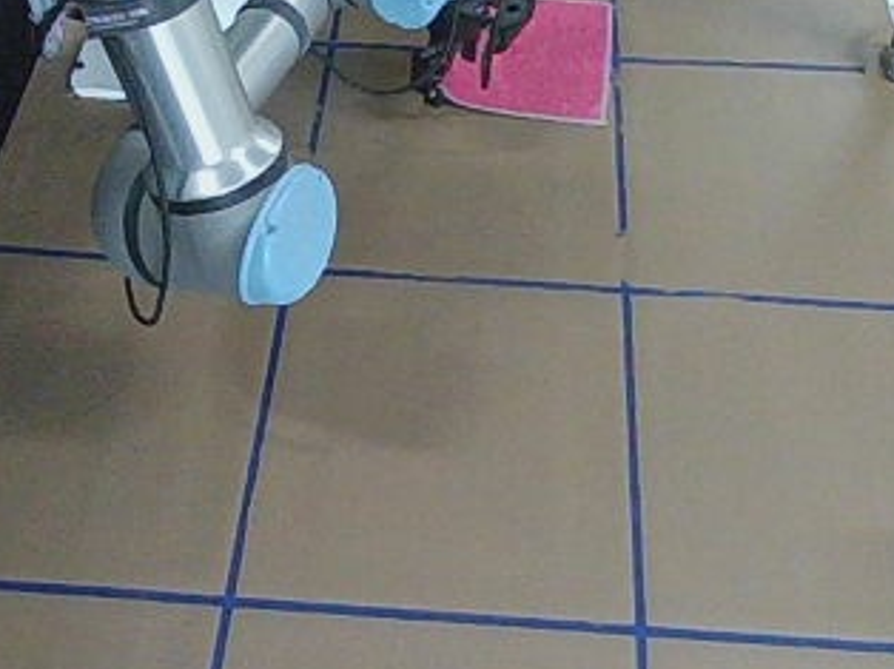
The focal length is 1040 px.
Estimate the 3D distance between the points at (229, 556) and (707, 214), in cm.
70.8
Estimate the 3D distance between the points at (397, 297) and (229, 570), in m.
0.370
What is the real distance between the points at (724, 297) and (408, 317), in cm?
37.2
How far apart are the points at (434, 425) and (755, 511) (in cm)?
34.6
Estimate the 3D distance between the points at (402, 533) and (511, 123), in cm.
59.4
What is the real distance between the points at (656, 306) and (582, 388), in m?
0.146
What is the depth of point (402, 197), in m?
1.315
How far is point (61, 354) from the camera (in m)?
1.187
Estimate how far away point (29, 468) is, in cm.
110.0
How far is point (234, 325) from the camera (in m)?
1.204
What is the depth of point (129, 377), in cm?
116.4
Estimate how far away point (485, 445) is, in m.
1.118
